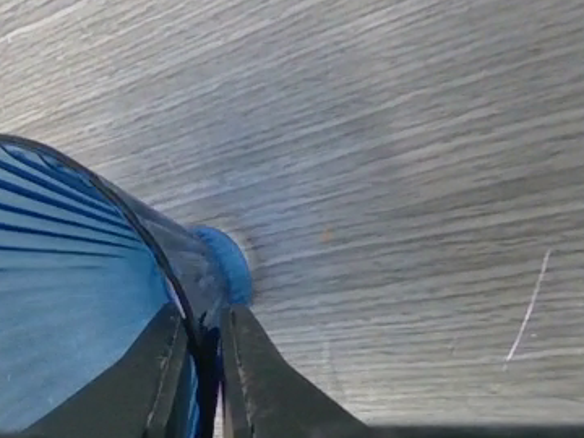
[INFO] point 164,326 depth (from camera): 0.124 m
[INFO] point 579,86 camera range: 0.158 m
[INFO] sensor-to-point 156,420 distance: 0.082 m
[INFO] depth of point 390,62: 0.177 m
[INFO] camera-to-point 103,128 distance: 0.227 m
[INFO] viewer distance to point 450,52: 0.170 m
[INFO] point 41,229 z-depth: 0.169 m
